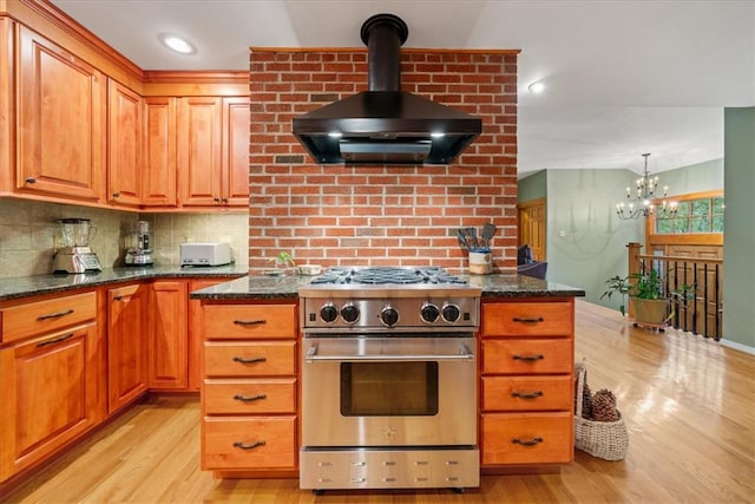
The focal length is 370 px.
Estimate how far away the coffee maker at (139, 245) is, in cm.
281.6
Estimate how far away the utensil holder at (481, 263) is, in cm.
226.0
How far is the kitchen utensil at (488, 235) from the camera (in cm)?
232.9
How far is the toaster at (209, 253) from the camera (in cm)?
270.5
